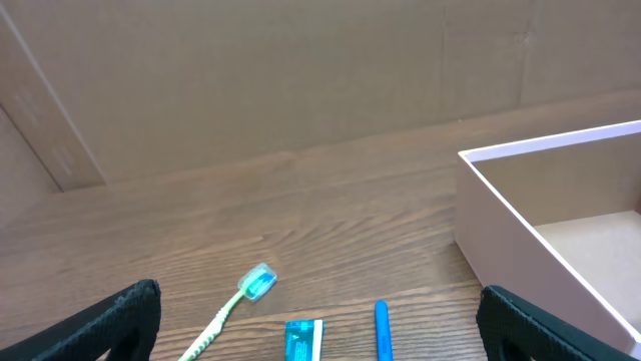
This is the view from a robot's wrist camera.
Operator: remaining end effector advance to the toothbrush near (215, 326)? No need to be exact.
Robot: 132 mm
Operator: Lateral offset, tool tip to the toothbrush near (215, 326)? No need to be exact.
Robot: left 94 mm
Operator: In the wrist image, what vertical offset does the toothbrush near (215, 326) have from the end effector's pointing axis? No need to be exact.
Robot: down 172 mm
